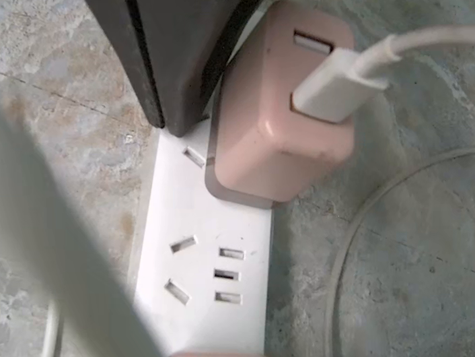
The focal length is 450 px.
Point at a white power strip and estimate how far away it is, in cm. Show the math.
Pixel: (205, 238)
Opposite edges: (142, 234), (270, 242)
Size in the image = √((270 - 142)² + (242 - 234)²) = 128 px
Actual size ≈ 4.0 cm
Depth = focal length · actual size / size in the image = 450 · 4.0 / 128 = 14.1 cm
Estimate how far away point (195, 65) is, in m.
0.115
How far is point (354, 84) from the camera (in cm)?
10.1
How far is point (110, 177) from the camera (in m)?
0.166
